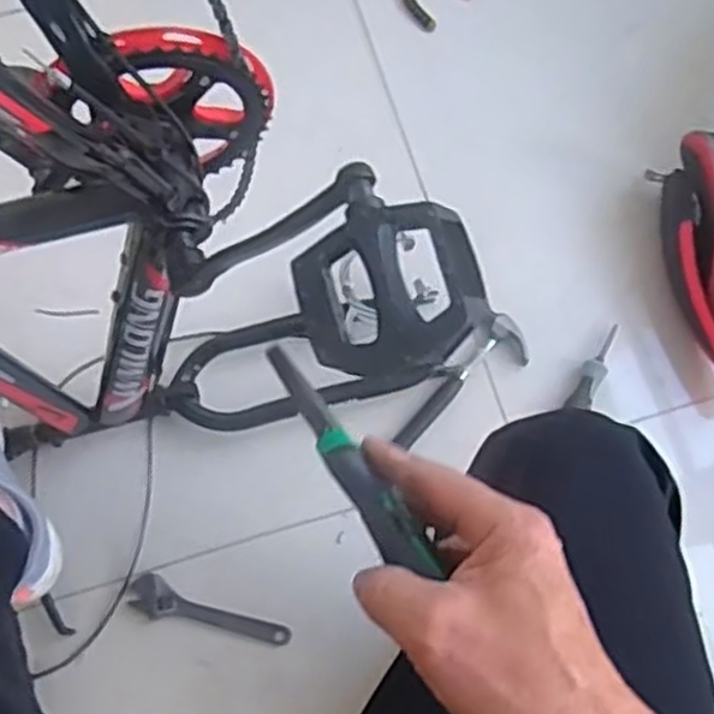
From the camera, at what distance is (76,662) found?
94.4 cm

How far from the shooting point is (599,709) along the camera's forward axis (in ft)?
1.021

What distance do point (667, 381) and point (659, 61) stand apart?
0.459m

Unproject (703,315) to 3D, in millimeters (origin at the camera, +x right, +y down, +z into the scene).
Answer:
(415, -48, 1017)

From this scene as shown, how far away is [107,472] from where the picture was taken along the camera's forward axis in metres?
1.025

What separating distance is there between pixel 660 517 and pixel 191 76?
41.1 centimetres

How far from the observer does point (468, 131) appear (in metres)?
1.160

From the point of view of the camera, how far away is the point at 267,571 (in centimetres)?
99.0

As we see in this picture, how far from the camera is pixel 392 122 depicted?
1150 mm

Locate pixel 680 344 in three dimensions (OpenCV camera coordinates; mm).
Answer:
(402, -14, 1053)

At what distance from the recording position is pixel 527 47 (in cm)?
120.2

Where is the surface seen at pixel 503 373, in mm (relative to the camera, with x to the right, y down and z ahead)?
(178, 22, 1030)

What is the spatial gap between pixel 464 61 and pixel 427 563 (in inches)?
37.82

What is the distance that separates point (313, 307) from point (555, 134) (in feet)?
2.701

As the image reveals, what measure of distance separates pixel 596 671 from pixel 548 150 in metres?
0.945

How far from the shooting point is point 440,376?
1.043 m

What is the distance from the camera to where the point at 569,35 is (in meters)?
1.215

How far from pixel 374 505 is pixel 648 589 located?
0.724 feet
